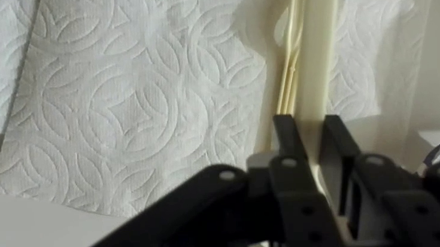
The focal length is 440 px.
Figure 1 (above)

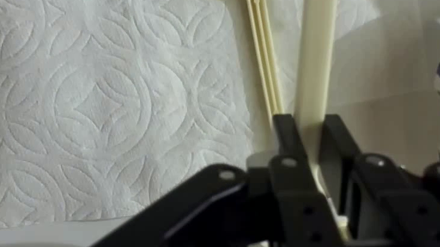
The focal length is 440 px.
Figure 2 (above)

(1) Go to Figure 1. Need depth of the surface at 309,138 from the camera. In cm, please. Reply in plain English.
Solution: 16.1 centimeters.
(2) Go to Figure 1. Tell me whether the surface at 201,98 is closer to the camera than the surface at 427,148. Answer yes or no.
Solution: yes
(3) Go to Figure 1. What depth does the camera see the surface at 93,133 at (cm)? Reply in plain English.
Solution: Looks like 25.7 centimeters.
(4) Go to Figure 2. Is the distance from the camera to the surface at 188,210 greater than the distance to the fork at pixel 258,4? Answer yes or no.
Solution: no
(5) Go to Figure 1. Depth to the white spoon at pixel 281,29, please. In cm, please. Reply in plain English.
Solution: Roughly 27.6 centimeters.
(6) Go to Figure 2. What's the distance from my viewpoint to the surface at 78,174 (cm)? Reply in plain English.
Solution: 24.5 centimeters.
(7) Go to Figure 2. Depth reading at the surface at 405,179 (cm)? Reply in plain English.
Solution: Looks like 12.0 centimeters.
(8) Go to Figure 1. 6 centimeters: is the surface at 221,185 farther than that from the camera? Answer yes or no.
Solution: yes
